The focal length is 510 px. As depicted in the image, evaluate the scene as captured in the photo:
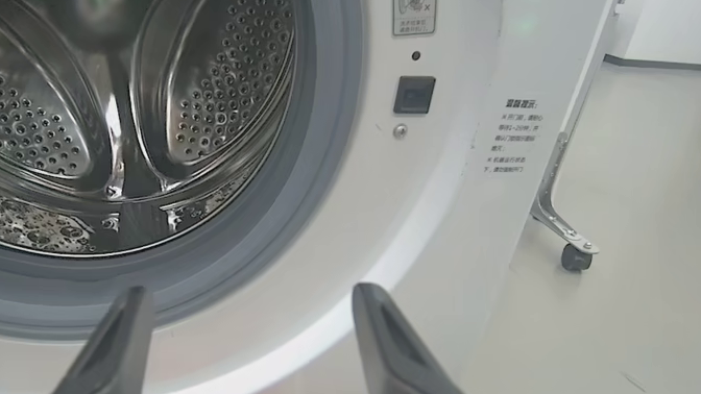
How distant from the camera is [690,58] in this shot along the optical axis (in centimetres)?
325.4

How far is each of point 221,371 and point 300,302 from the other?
0.268 ft

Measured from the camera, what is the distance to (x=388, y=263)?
354mm

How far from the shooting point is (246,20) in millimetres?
584

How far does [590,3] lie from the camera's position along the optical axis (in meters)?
0.31

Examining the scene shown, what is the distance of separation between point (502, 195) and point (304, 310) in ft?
0.49

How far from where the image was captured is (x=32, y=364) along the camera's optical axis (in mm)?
308

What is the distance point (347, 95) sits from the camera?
30.1 centimetres

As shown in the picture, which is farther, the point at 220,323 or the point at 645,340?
the point at 645,340

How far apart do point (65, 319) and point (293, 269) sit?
0.523 feet

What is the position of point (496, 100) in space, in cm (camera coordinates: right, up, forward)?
(8.1, 5.4, 31.9)

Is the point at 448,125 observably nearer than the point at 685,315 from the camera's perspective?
Yes

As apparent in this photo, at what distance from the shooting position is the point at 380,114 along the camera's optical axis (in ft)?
1.03

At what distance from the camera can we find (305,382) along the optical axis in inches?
15.50

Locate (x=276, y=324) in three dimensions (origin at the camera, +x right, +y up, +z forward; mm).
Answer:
(-50, -89, 347)

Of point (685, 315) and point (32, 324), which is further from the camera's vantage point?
point (685, 315)

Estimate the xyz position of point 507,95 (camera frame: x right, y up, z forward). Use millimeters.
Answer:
(87, 57, 320)

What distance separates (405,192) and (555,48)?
113 millimetres

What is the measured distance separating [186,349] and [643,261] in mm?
1148

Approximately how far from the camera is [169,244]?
32.6 centimetres

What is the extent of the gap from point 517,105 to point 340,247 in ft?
0.44
